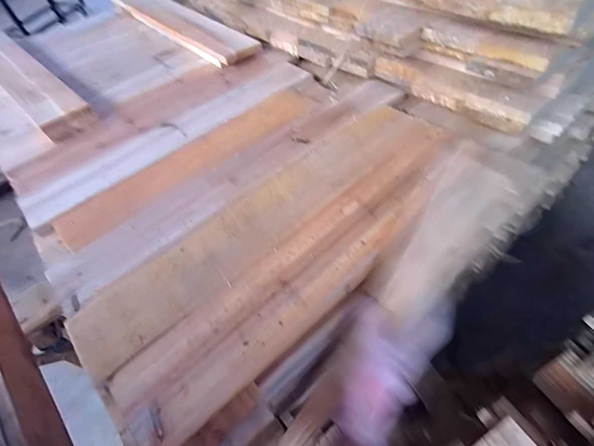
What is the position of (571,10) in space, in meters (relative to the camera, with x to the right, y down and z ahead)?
(0.266, -0.206, 0.323)

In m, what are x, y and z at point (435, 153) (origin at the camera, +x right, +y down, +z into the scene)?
(0.179, -0.089, 0.430)

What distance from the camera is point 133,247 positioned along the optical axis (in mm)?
387

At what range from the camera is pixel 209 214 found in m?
0.41

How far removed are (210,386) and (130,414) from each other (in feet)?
0.22

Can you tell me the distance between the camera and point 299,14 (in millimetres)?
592

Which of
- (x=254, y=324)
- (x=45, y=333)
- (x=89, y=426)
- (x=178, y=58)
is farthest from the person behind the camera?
(x=89, y=426)

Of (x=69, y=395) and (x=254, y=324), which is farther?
(x=69, y=395)

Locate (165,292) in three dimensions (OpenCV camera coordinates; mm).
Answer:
(-136, 72, 343)

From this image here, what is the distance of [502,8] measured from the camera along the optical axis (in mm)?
359

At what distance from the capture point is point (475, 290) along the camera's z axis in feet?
4.38

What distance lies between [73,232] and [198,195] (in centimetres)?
16.1

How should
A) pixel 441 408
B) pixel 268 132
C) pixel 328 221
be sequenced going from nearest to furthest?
pixel 328 221, pixel 268 132, pixel 441 408

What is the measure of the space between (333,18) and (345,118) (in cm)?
17.5

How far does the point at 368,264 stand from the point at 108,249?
0.30m

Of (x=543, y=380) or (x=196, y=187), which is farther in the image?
(x=543, y=380)

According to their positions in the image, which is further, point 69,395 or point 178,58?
point 69,395

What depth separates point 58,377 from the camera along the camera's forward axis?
1.28 metres

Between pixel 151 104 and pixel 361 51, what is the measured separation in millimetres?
373

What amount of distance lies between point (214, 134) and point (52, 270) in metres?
0.27

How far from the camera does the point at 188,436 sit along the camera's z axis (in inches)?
10.98

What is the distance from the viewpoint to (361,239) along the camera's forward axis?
36.1 cm

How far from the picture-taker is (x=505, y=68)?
0.39 meters
